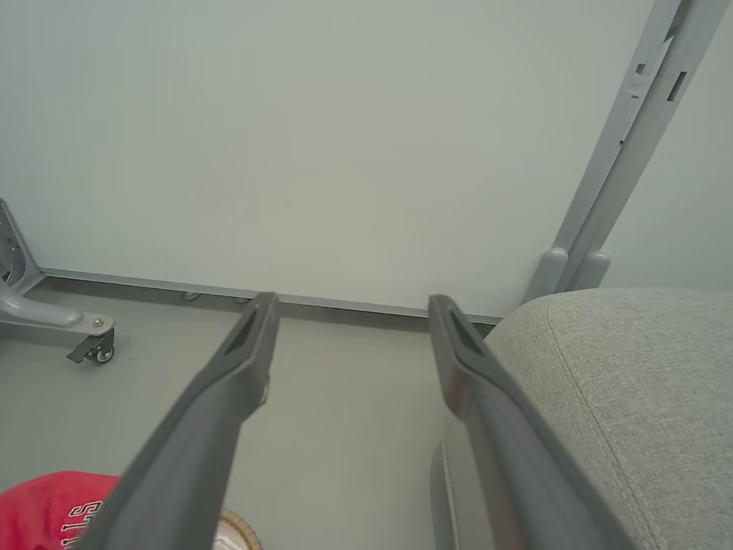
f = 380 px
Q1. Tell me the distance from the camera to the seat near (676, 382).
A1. 25.6cm

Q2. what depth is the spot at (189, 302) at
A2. 76.0cm

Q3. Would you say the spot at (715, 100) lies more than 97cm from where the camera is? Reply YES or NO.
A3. NO

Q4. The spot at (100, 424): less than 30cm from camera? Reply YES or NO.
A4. NO

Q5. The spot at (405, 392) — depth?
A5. 64.1cm

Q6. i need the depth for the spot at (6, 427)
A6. 50.6cm

